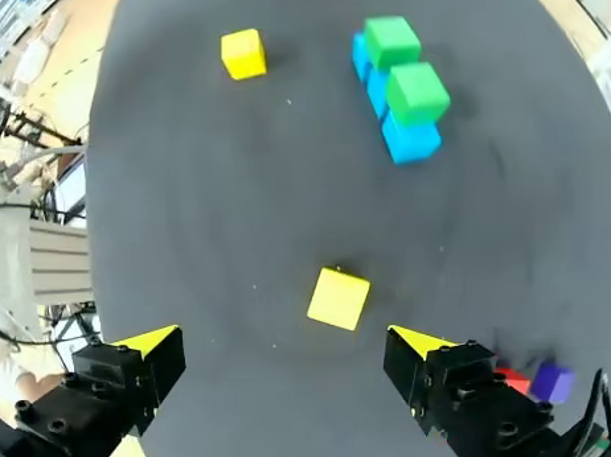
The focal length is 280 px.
- the yellow cube at pixel (340,295) width, estimated: 3.0 centimetres
